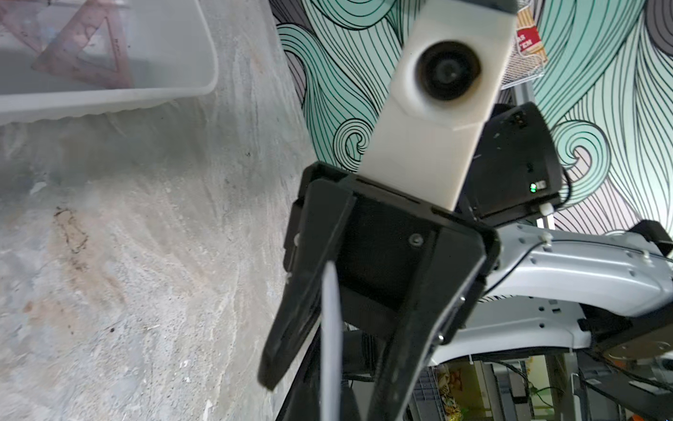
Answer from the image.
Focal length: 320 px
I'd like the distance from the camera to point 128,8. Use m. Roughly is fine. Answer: 0.28 m or so.
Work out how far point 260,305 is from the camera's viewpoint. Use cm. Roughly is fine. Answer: Approximately 38 cm.
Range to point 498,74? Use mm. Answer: It's about 124 mm away.
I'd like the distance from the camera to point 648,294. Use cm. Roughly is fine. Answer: It's about 30 cm away.
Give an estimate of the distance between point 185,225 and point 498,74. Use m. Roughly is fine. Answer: Close to 0.27 m.
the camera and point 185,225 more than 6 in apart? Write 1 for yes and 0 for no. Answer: 1
